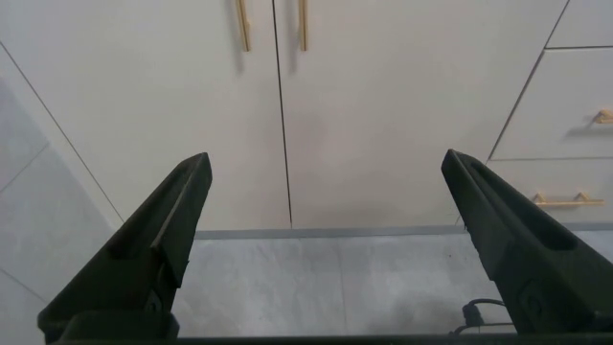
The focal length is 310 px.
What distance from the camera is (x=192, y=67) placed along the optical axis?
478mm

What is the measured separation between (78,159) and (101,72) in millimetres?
207

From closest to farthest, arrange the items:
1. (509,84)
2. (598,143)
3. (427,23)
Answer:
(427,23) < (509,84) < (598,143)

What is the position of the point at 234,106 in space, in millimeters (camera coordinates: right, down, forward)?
(-119, -116, 527)

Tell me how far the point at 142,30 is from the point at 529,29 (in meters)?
0.56

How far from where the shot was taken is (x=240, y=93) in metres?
0.51

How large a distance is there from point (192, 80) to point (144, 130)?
0.14 m

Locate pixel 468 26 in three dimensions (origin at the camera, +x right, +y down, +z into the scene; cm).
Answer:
(23.7, -21.6, 45.0)

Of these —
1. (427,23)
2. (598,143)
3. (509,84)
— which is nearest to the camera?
(427,23)

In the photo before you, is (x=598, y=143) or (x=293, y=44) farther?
(x=598, y=143)

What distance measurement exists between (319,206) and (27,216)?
0.53 meters

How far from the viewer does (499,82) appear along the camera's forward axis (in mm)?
515

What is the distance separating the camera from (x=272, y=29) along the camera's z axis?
17.44 inches

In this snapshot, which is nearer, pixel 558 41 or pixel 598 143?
pixel 558 41

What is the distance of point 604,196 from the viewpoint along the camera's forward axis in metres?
0.72

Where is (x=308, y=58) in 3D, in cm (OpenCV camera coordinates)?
(0.6, -17.7, 47.5)

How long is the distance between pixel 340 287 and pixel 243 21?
60.9 cm

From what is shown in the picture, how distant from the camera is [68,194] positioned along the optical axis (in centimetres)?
60.6

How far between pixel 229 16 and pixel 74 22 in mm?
213

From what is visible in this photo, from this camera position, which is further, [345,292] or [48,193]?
[345,292]

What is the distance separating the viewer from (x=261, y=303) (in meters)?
0.73

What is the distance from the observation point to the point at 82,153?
582mm

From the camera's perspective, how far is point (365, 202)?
0.71 meters
